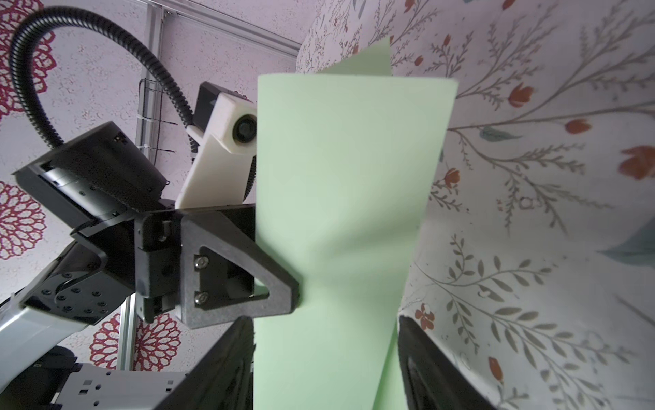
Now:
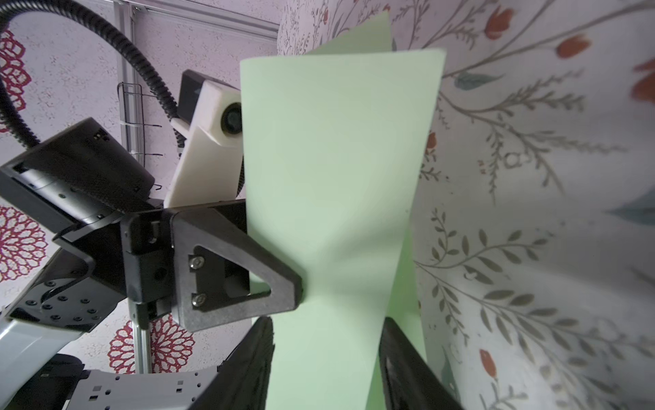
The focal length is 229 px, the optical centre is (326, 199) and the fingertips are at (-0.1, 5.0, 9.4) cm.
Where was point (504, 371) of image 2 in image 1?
[509, 375]
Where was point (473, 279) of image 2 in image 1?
[486, 297]
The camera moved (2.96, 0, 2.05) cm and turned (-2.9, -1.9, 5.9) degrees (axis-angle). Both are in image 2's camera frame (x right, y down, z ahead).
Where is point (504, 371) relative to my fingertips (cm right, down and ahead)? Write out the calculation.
In image 1: (509, 375)
Lens distortion: small
Without the rotation = (509, 375) rotated by (2.9, 1.9, -5.9) degrees = (532, 342)
Disparity in y = 342 - 371 = -29 px
Pixels from centre = 342 - 199 = 143 px
Depth = (focal length · move down - pixels from centre · move ahead) / disparity = (229 · 0 - 143 · 2.05) / (-29) = (0 - 293.15) / (-29) = -293.15 / (-29) = 10.1 cm
Right of the camera ≈ 7.9 cm
Down from the camera ≈ 7.1 cm
Offset = (right, down, depth) - fingertips = (7.9, 7.1, 10.1) - (-0.1, 5.0, 9.4) = (8.0, 2.1, 0.7) cm
Is that point where the fingertips would close? no
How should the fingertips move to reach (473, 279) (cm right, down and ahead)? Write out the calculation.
In image 1: (486, 297)
Lens distortion: small
Without the rotation = (486, 297) rotated by (2.9, 1.9, -5.9) degrees = (503, 269)
Disparity in x = 503 - 473 = 30 px
Pixels from centre = 503 - 326 = 177 px
Depth = (focal length · move right - pixels from centre · move ahead) / disparity = (229 · 2.96 - 177 · 2.05) / 30 = (677.84 - 362.85) / 30 = 314.99 / 30 = 10.5 cm
Right of the camera ≈ 6.8 cm
Down from the camera ≈ 3.4 cm
Offset = (right, down, depth) - fingertips = (6.8, 3.4, 10.5) - (-0.1, 5.0, 9.4) = (6.9, -1.6, 1.1) cm
Is that point where the fingertips would close? no
